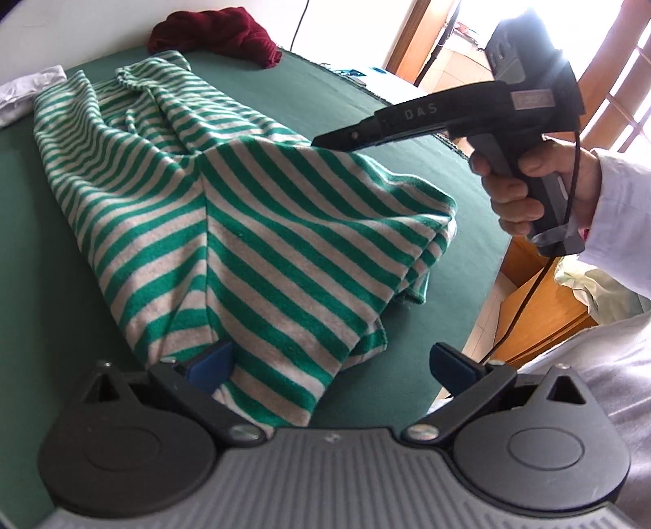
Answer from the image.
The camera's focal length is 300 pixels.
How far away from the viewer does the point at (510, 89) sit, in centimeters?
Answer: 13.1 cm
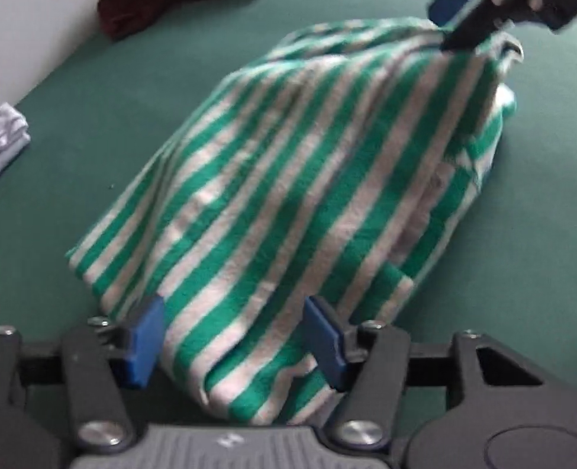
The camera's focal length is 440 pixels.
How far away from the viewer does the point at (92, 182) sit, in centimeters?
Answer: 37.7 cm
